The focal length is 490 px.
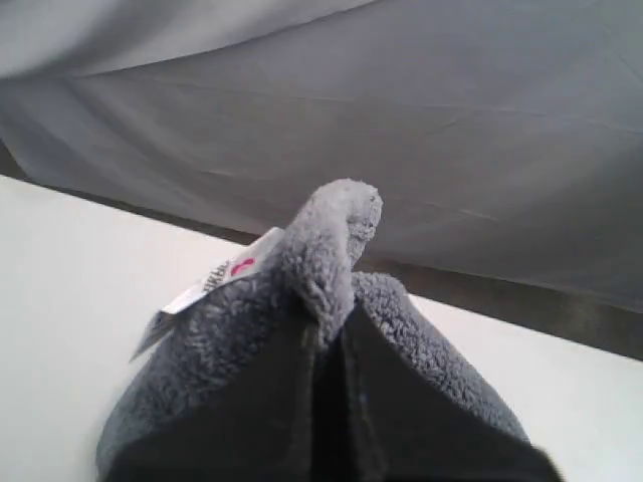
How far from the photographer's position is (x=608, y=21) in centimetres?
66.6

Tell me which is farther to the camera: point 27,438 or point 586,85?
point 586,85

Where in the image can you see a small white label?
(216,276)

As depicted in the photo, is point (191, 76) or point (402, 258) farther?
point (402, 258)

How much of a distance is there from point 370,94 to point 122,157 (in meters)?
0.671

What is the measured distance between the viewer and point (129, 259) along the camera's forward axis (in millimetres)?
555

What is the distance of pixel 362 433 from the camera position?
2.42 inches

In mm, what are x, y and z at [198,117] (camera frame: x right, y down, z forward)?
(-257, -218, 1049)

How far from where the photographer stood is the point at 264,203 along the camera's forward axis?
120.0 cm

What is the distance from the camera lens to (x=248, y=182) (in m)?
1.156

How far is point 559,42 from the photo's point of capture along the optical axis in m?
0.708

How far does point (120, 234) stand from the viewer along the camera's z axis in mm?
578

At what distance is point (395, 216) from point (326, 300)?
1.002m

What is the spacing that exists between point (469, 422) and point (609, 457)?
1.426 ft

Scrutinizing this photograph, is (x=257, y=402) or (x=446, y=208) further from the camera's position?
(x=446, y=208)

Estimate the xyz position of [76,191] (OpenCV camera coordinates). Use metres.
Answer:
(-0.694, -0.085, 1.423)

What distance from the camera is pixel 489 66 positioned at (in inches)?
30.27

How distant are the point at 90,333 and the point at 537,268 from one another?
922mm
